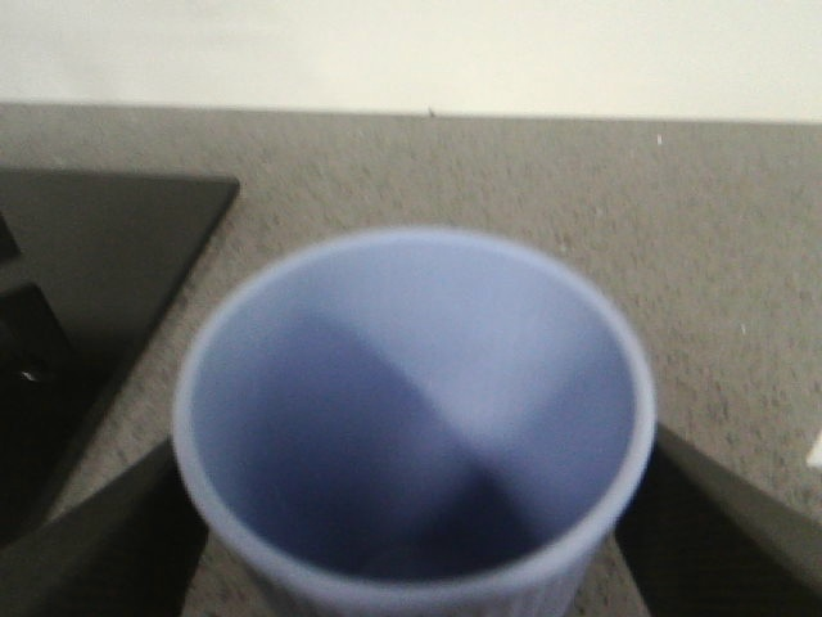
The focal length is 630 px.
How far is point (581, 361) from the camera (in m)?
0.12
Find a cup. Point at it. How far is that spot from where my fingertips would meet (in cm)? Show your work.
Where the fingertips would meet: at (419, 465), depth ≈ 11.7 cm
Cup: at (412, 431), depth ≈ 14.8 cm
Forward = object depth − fingertip depth = 14.8 − 11.7 = 3.1 cm
Right of the fingertips ≈ -0.1 cm
Down from the fingertips ≈ 0.0 cm
Distance = √(forward² + right² + down²) = √(3.1² + (-0.1)² + 0.0²) = 3.1 cm
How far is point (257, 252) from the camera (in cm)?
31.9
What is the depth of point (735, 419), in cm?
23.5
